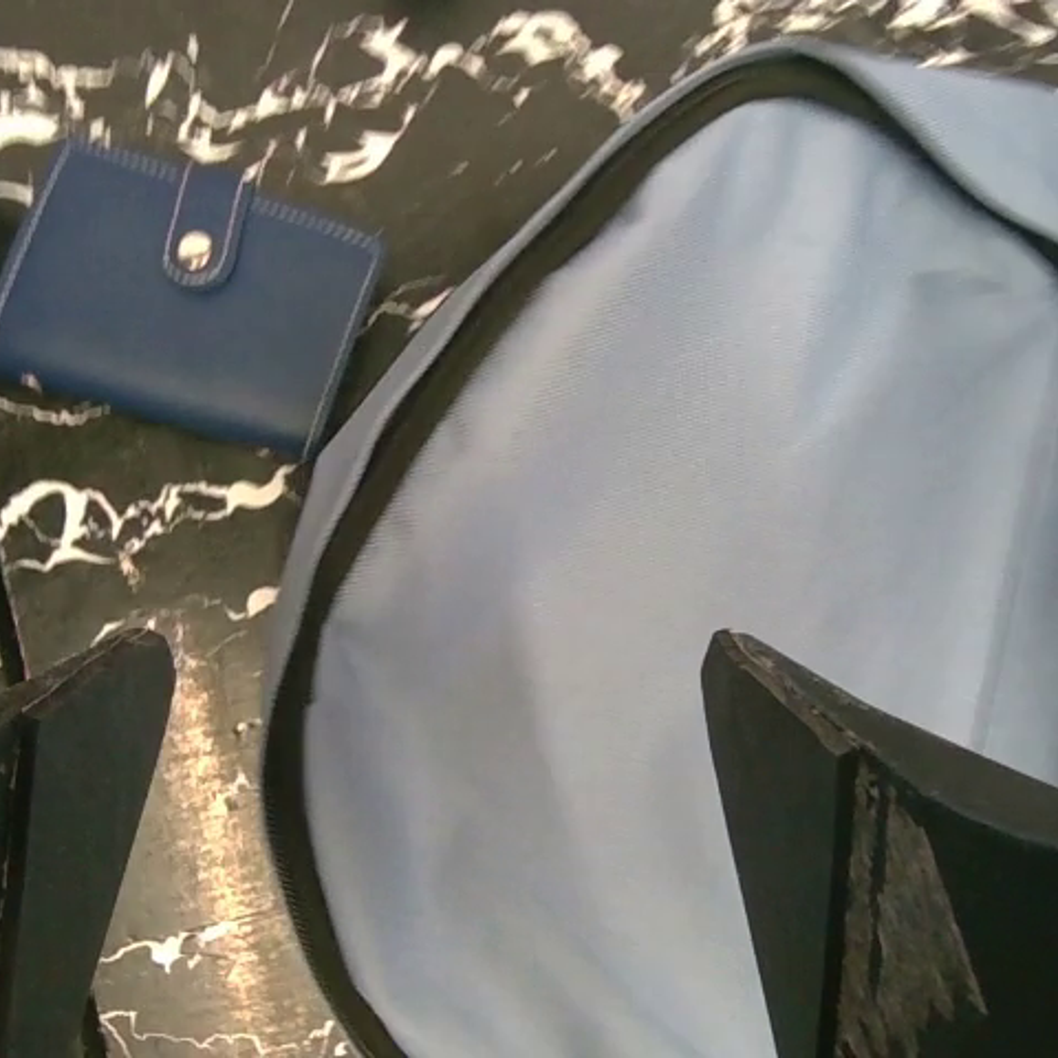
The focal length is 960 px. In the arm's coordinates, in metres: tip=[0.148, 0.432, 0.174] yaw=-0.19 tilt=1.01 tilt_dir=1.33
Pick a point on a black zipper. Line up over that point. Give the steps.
Black zipper: pixel (781, 78)
Spot straight below the gripper: (421, 659)
Gap right in the picture: about 0.088 m
Gap up in the picture: about 0.140 m
Picture right, in the arm's axes = (cos(yaw), sin(yaw)) = (cos(-0.19), sin(-0.19)) = (0.982, -0.189)
Picture up, in the arm's axes = (-sin(yaw), cos(yaw)) = (0.189, 0.982)
Move = gap right * picture right + gap up * picture up = 0.088 * (0.982, -0.189) + 0.140 * (0.189, 0.982) = (0.113, 0.121) m
Goal = tip + move = (0.148, 0.432) + (0.113, 0.121) = (0.261, 0.553) m
Distance to move = sqrt(0.113^2 + 0.121^2) = 0.166 m
Lined up to begin with (within 0.02 m)? 0.166 >= 0.02, so no
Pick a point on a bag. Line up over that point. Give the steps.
Bag: pixel (911, 386)
Spot straight below the gripper: (421, 659)
Gap right in the picture: about 0.143 m
Gap up in the picture: about 0.077 m
Picture right, in the arm's axes = (cos(yaw), sin(yaw)) = (cos(-0.19), sin(-0.19)) = (0.982, -0.189)
Picture up, in the arm's axes = (-sin(yaw), cos(yaw)) = (0.189, 0.982)
Move = gap right * picture right + gap up * picture up = 0.143 * (0.982, -0.189) + 0.077 * (0.189, 0.982) = (0.155, 0.049) m
Goal = tip + move = (0.148, 0.432) + (0.155, 0.049) = (0.303, 0.481) m
Distance to move = sqrt(0.155^2 + 0.049^2) = 0.163 m
Lined up to begin with (within 0.02 m)? 0.163 >= 0.02, so no
